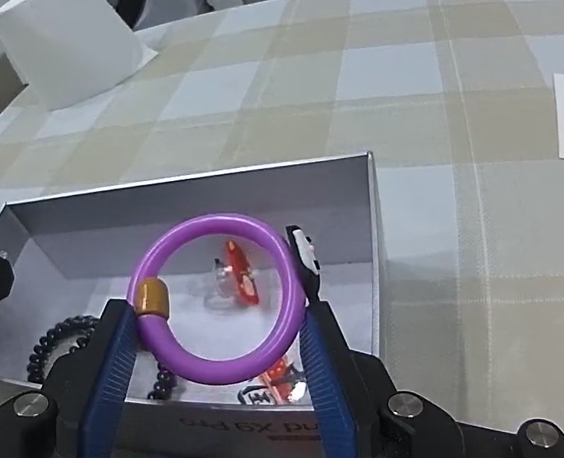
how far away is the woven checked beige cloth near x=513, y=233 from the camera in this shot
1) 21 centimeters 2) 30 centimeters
1)
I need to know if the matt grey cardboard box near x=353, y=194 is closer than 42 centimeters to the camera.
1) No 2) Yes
2)
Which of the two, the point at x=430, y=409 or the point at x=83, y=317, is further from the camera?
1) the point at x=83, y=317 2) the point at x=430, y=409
1)
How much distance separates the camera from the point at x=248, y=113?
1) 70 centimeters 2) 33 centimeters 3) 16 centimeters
2)
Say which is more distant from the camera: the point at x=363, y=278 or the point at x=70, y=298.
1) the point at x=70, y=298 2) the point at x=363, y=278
1)
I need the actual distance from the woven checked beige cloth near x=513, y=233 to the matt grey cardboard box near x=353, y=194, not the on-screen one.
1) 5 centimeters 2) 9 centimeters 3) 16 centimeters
2)
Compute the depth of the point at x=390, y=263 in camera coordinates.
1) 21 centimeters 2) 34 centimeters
1)
